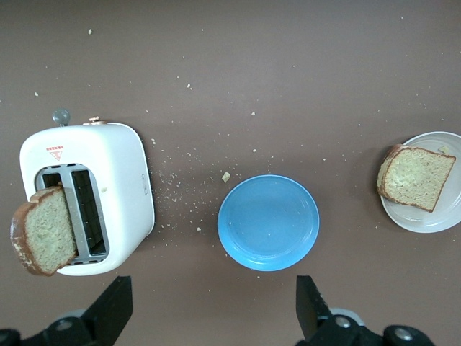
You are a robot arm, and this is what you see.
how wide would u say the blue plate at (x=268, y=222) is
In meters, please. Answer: approximately 0.200 m
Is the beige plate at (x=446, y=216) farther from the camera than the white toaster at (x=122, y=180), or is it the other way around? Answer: the beige plate
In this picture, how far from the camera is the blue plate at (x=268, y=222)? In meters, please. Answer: approximately 0.561 m
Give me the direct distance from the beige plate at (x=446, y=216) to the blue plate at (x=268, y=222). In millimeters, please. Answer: approximately 356 mm
